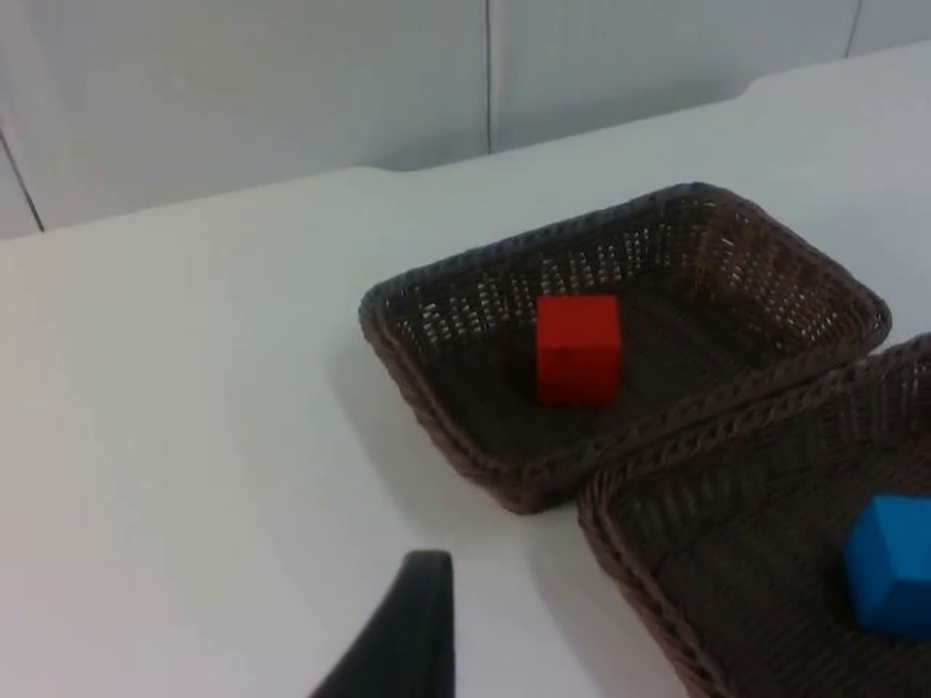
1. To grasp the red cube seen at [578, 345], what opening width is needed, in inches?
About 2.0 inches.
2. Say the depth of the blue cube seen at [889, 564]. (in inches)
About 16.6 inches from the camera.
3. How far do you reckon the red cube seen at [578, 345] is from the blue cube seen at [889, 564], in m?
About 0.197 metres apart.
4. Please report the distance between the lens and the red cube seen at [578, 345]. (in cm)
Its depth is about 52.2 centimetres.
